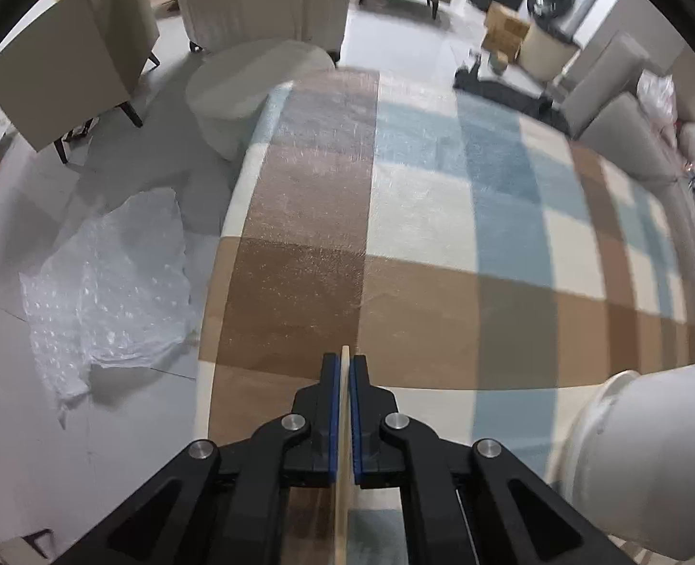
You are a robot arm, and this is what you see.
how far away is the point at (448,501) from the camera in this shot 4.4 cm
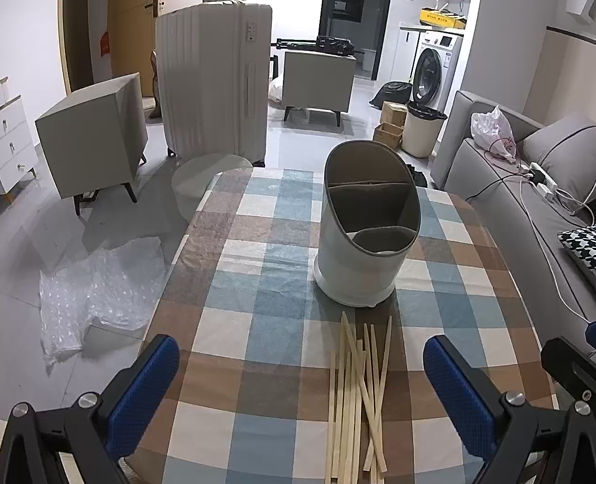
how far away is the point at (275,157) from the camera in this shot 137.6 cm
